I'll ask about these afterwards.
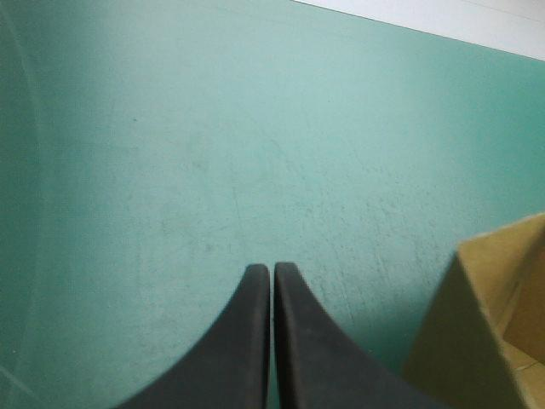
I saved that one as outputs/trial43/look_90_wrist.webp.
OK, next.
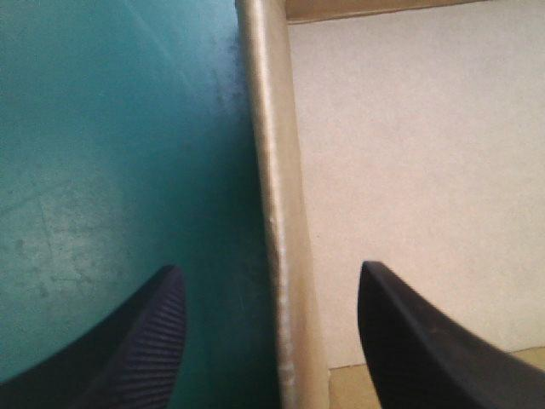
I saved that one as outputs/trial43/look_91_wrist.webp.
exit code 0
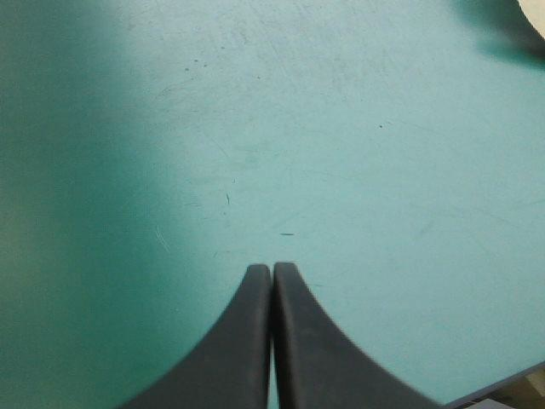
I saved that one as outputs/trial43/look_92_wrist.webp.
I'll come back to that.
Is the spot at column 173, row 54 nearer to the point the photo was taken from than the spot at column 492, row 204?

no

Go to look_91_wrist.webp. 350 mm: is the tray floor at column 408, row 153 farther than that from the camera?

no

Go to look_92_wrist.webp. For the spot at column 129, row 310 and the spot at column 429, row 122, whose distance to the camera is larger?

The spot at column 429, row 122 lies farther out.

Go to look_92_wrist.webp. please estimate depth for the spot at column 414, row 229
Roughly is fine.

Its depth is about 303 mm.

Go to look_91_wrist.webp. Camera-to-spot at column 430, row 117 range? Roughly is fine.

Maybe 209 mm.

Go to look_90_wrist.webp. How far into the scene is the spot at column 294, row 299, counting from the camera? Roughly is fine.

The spot at column 294, row 299 sits about 93 mm away.

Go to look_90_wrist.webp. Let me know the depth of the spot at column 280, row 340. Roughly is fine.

Roughly 97 mm from the viewpoint.

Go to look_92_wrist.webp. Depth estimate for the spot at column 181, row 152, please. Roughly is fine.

I'd say 332 mm.

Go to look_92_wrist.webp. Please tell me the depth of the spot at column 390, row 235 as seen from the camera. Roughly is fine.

Somewhere near 300 mm.

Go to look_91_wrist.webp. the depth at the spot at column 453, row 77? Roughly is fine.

About 207 mm.

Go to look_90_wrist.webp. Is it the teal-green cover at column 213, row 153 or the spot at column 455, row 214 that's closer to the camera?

The closer one is the teal-green cover at column 213, row 153.

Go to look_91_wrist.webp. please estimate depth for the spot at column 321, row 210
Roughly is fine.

Looks like 212 mm.

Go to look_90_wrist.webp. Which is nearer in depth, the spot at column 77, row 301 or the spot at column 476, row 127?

The spot at column 77, row 301 is closer.

